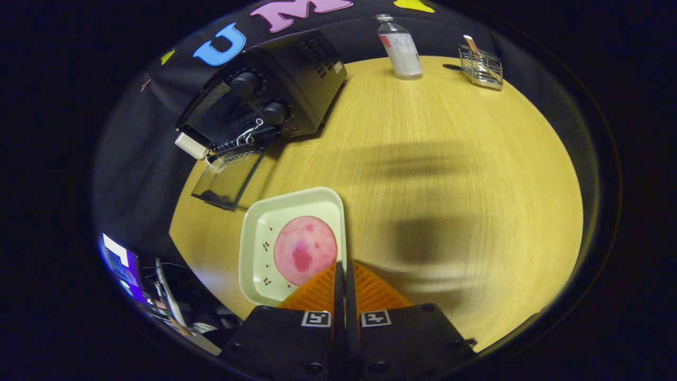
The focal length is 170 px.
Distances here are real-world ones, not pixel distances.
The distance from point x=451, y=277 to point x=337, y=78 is three hundred ninety-two millimetres.
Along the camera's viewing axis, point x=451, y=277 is one hundred fifteen millimetres out.
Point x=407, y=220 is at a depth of one hundred fifty-six millimetres.
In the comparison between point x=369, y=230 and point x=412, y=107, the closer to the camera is point x=369, y=230.
